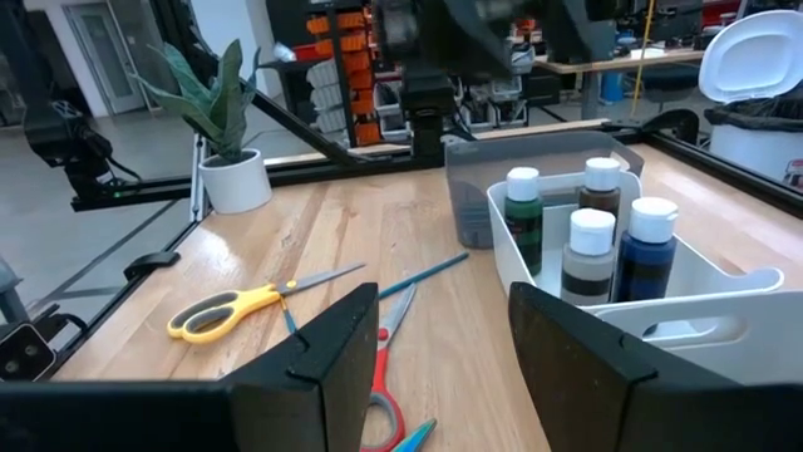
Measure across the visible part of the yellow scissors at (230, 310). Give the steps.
Real size: about 15.6 cm
Endpoints: (171, 336), (326, 271)
Size in the image = sqrt((326 - 171)^2 + (336 - 271)^2) = 168 px
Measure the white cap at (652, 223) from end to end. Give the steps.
Real size: about 3.2 cm
Endpoints: (649, 243), (657, 197)
Size in the image = sqrt((657 - 649)^2 + (243 - 197)^2) = 47 px
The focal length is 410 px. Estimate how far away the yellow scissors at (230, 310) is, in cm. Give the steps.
Depth = focal length * real size / size in the image = 410 * 15.6 / 168 = 38.1 cm
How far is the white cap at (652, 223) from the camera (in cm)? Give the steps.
Depth = focal length * real size / size in the image = 410 * 3.2 / 47 = 27.9 cm
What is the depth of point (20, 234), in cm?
301.8
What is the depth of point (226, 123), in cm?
57.5
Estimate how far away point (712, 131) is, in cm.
175.4
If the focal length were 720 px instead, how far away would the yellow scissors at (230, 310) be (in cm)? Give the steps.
Depth = focal length * real size / size in the image = 720 * 15.6 / 168 = 66.9 cm
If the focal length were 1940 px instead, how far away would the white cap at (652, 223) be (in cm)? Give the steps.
Depth = focal length * real size / size in the image = 1940 * 3.2 / 47 = 132.1 cm
